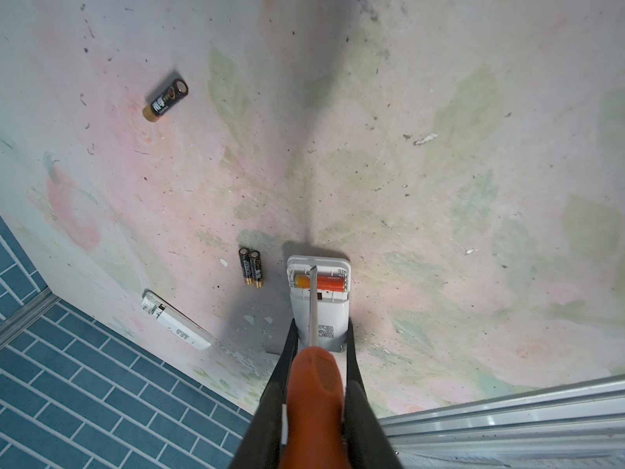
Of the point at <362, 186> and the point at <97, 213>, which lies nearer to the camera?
the point at <362, 186>
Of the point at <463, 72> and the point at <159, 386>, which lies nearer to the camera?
the point at <463, 72>
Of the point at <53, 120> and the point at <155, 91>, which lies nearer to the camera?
the point at <155, 91>
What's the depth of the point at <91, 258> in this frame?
0.429 m
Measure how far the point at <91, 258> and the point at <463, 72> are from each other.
0.540 m
